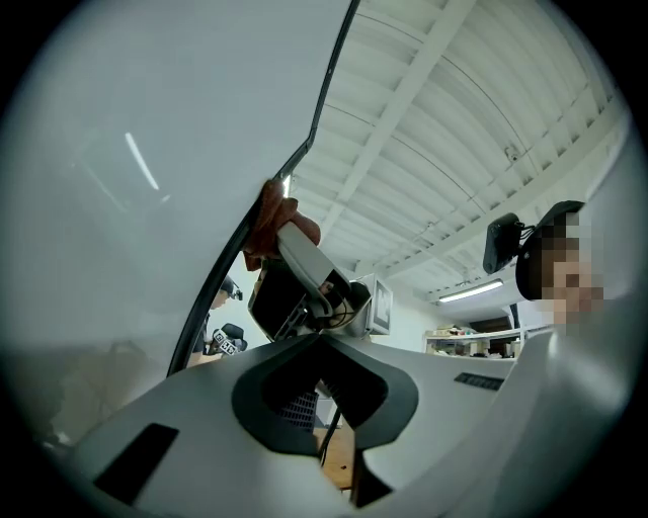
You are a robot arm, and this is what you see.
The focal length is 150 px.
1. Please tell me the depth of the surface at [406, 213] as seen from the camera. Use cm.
Roughly 155.7 centimetres.
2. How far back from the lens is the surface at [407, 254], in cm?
It's 223.1 centimetres away.
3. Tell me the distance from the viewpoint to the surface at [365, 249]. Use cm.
It's 245.7 centimetres away.
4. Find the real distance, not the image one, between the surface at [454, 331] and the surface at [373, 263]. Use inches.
About 92.9 inches apart.
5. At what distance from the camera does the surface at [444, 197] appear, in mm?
I'd estimate 1198 millimetres.
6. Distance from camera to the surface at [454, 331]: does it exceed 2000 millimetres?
Yes
